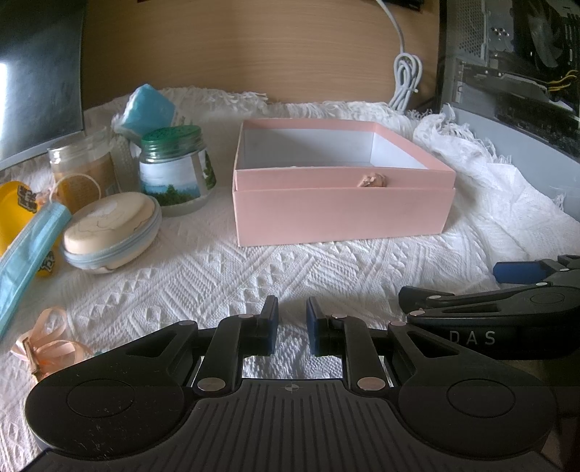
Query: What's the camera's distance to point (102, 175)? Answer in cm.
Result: 22.8 cm
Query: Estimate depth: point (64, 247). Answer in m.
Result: 0.167 m
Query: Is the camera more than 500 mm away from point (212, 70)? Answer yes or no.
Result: no
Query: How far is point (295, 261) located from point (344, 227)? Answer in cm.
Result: 5.2 cm
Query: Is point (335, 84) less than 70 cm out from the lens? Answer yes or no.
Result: yes
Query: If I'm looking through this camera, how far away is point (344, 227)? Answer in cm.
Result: 22.5 cm
